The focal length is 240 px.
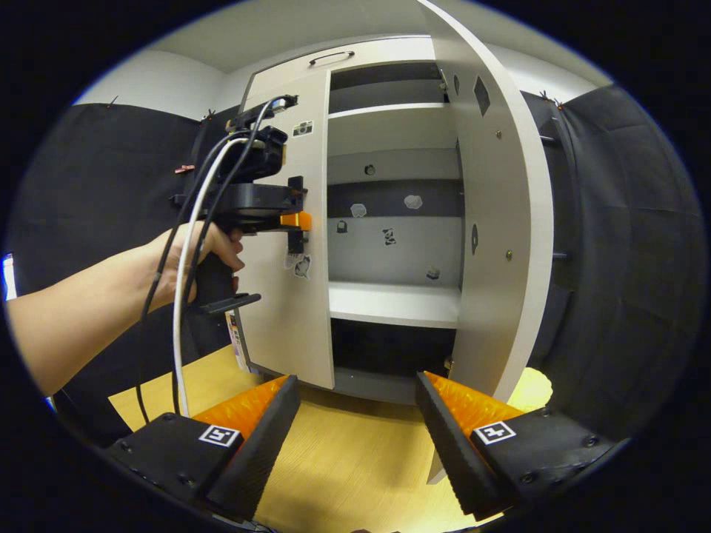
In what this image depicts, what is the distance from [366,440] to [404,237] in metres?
0.599

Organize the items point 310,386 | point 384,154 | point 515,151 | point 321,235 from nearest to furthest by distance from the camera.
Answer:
point 515,151
point 321,235
point 310,386
point 384,154

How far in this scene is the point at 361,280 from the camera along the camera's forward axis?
27.75 inches

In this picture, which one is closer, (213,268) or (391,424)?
(213,268)

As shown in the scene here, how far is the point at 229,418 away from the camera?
7.8cm

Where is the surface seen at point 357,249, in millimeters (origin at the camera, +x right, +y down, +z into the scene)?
(6, -56, 695)

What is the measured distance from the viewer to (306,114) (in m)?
0.363

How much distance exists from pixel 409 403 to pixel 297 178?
1.779 ft

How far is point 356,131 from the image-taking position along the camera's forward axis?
1.615ft

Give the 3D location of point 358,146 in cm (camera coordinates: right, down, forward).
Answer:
(0.7, -38.9, 60.0)

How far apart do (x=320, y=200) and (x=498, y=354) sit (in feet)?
1.155

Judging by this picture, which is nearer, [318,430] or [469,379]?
[469,379]

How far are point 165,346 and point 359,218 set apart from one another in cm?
108.1

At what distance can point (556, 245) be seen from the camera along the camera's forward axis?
0.554m

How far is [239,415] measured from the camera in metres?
0.084

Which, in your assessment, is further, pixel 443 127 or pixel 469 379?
pixel 443 127

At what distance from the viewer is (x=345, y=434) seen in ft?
1.364

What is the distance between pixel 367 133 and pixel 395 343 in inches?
26.72

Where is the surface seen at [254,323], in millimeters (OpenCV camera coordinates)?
(-233, 149, 496)

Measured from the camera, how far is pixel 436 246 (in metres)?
0.616

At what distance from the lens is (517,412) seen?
0.227ft

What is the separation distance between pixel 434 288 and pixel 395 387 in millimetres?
300

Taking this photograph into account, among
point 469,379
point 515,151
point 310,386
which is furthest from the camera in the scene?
point 310,386
